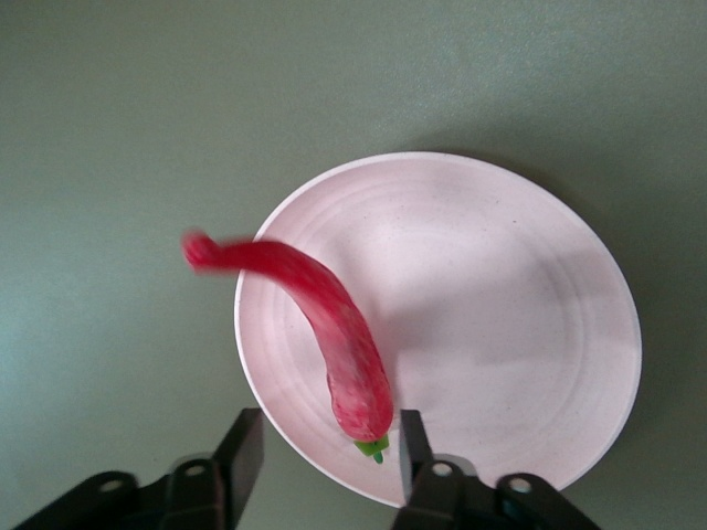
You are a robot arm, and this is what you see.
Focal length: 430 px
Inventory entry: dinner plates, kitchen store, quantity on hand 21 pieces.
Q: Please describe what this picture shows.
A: A curved red chili pepper with a green stem end lies over the left side of a pale pinkish plate on a grey-green surface, with two black gripper fingers at the bottom edge.
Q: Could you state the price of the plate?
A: The price of the plate cannot be determined from the photograph.
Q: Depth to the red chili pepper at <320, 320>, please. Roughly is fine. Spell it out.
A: twenty centimetres
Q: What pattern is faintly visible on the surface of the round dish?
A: Faint concentric rings are visible on its surface.
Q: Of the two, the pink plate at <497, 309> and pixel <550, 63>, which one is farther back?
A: the pink plate at <497, 309>
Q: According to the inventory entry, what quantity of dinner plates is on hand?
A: The inventory entry lists 21 pieces on hand.
